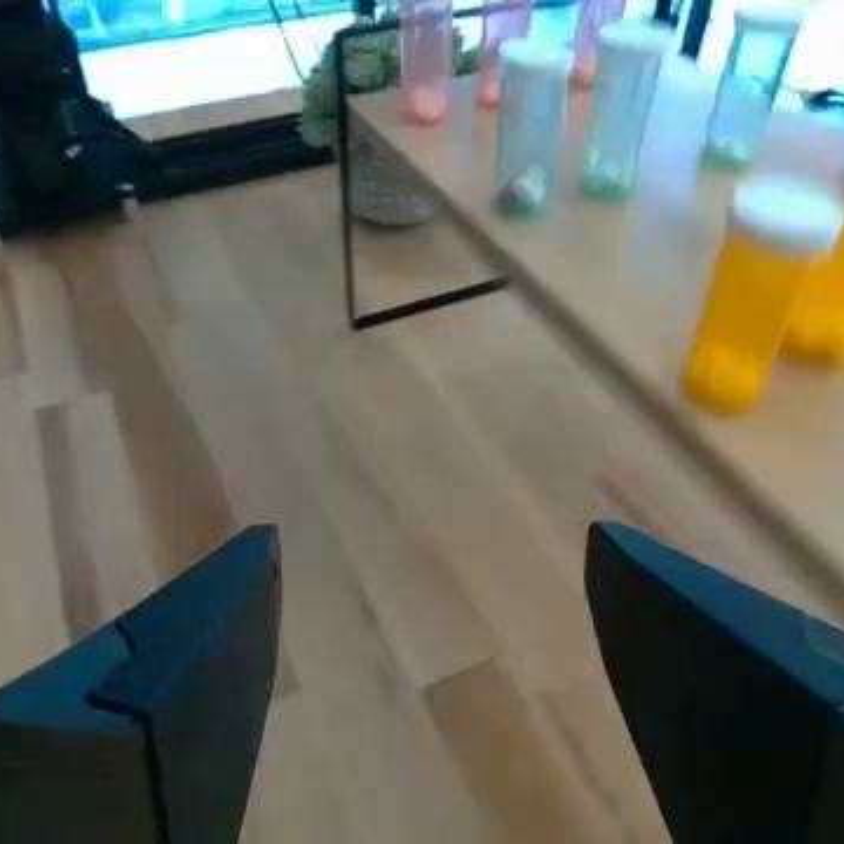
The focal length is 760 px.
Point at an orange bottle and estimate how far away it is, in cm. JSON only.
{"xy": [784, 230], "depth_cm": 17.9}
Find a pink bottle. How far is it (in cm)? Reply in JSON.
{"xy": [418, 62], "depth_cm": 36.2}
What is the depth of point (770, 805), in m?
0.066
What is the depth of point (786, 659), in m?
0.066
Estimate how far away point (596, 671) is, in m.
0.325
